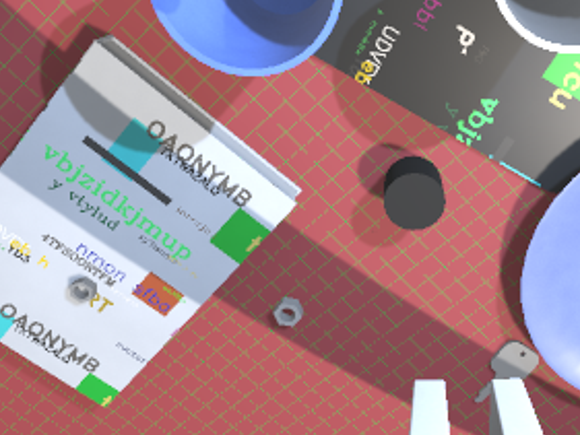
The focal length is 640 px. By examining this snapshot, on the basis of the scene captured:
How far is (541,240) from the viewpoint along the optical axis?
1.204ft

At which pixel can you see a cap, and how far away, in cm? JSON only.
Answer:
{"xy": [413, 192], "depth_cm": 35.6}

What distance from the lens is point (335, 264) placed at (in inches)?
16.41

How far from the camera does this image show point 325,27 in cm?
25.9

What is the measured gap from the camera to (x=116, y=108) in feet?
1.22

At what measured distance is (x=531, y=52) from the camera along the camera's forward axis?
341mm

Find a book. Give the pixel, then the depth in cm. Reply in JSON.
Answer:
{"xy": [110, 221], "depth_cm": 40.1}

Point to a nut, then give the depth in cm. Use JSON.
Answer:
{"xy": [287, 306], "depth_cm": 42.4}

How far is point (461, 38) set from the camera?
0.34 metres
